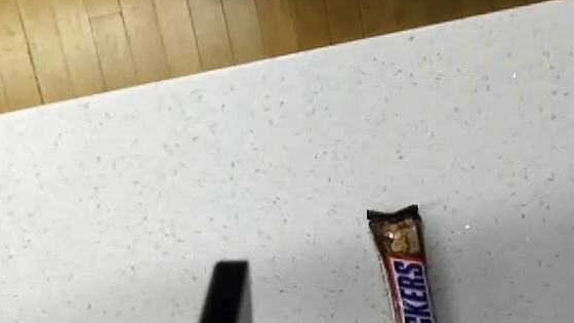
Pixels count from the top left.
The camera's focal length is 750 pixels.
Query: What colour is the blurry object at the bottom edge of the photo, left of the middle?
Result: Black
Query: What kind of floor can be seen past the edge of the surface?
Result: A wooden plank floor
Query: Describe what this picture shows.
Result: A wrapped Snickers bar lies on a pale speckled surface, with a blurry dark object at the bottom edge and a wooden floor visible beyond.
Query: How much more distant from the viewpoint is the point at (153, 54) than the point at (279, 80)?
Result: Something like 85.5 centimeters.
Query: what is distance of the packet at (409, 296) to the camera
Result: About 47.4 centimeters.
